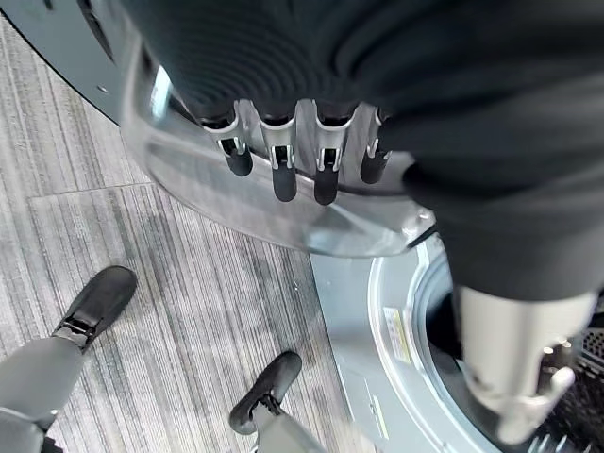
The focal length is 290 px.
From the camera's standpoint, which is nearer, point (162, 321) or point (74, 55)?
point (74, 55)

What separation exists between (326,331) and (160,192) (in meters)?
0.468

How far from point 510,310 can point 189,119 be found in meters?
0.211

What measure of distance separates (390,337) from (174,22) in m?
0.500

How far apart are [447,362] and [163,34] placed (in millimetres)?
470

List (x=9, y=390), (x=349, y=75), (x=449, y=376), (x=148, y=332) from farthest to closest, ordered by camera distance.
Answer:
(x=148, y=332) → (x=449, y=376) → (x=9, y=390) → (x=349, y=75)

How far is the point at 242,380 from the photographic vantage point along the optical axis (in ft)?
2.024

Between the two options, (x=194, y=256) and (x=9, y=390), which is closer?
(x=9, y=390)

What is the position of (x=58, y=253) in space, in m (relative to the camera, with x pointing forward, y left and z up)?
(0.506, 0.430, -0.015)

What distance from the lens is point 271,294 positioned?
65.0 centimetres

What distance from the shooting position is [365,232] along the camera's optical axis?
25.5 centimetres

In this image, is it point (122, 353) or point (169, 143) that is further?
point (122, 353)

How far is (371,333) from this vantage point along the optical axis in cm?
54.1

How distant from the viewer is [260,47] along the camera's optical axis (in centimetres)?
6.2

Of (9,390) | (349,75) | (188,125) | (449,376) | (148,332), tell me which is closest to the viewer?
(349,75)

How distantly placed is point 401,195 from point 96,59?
0.852 ft

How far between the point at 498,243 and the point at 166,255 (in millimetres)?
594

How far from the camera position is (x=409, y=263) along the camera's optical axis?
423 millimetres

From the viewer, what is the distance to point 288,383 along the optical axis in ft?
2.041

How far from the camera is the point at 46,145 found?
502mm

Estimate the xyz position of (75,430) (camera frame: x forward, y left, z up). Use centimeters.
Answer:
(51.0, 40.6, -32.3)

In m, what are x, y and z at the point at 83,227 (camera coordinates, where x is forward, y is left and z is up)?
(0.520, 0.396, 0.030)

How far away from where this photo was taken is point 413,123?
6.3cm
